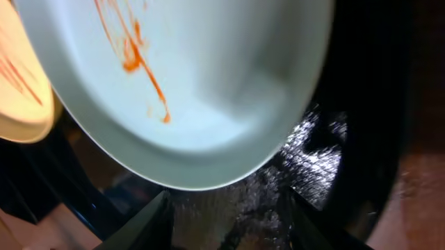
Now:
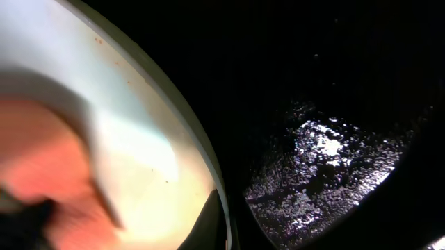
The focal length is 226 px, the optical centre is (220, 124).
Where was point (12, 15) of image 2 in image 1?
[123, 88]
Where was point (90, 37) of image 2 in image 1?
[158, 105]
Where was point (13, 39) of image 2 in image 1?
[120, 98]
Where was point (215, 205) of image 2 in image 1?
on the gripper
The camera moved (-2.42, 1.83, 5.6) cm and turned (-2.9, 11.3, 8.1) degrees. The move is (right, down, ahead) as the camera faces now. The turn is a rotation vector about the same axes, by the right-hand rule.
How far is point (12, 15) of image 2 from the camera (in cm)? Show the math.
Match in image 1: (123, 88)
Lens distortion: small
With the camera's turn undone = (123, 88) rotated by (2.9, -11.3, -8.1) degrees = (58, 90)
Disparity in y = 90 - 15 = 75 px
Pixels from centre = 90 - 124 = -34 px
Depth = (focal length * move down - pixels from centre * move ahead) / disparity = (226 * 1.83 - (-34) * 5.6) / 75 = (413.58 - (-190.4)) / 75 = 603.98 / 75 = 8.1 cm
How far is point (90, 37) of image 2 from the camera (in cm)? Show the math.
Match in image 1: (158, 105)
Lens distortion: small
With the camera's turn undone = (158, 105) rotated by (2.9, -11.3, -8.1) degrees = (103, 104)
Disparity in y = 104 - 37 = 67 px
Pixels from centre = 104 - 124 = -20 px
Depth = (focal length * move down - pixels from centre * move ahead) / disparity = (226 * 1.83 - (-20) * 5.6) / 67 = (413.58 - (-112)) / 67 = 525.58 / 67 = 7.8 cm
